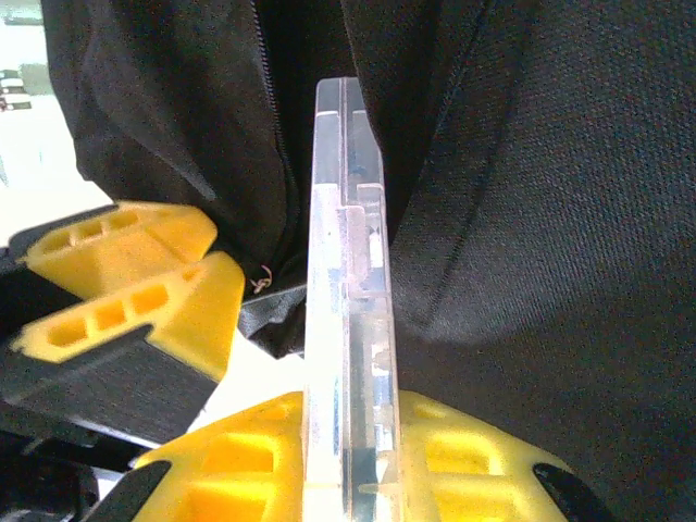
Along the camera's viewing axis, pixel (42, 501) is 0.125 m out.
From the lens, pixel (240, 422) is about 0.076 m away.
In this image, the depth of pixel (71, 244) is roughly 0.158 m.
A string stretched from pixel (71, 244) to pixel (240, 422) would measure 0.123 m.
The camera is separated from pixel (135, 449) by 0.152 m.
